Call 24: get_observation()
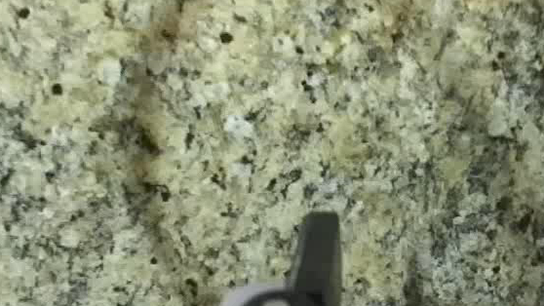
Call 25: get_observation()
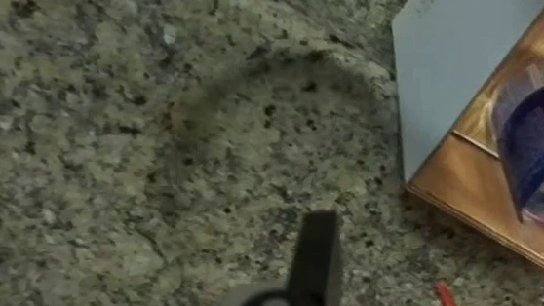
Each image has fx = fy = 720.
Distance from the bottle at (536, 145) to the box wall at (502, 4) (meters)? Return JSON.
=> {"value_m": 0.081}
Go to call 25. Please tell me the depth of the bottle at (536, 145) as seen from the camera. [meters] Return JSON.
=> {"value_m": 0.357}
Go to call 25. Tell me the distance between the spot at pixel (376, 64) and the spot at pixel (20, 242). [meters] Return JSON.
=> {"value_m": 0.314}
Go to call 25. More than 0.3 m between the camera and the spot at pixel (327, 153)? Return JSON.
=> {"value": true}
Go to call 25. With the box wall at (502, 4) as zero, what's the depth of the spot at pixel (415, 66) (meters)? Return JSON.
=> {"value_m": 0.091}
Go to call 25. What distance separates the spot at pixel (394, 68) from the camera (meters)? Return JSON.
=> {"value_m": 0.524}
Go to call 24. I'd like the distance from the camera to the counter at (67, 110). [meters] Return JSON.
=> {"value_m": 0.332}
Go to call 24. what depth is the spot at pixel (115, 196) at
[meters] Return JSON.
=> {"value_m": 0.343}
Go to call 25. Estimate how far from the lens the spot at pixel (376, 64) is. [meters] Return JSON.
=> {"value_m": 0.511}
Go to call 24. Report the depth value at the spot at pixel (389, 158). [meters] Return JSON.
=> {"value_m": 0.337}
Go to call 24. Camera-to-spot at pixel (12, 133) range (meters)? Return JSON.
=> {"value_m": 0.335}
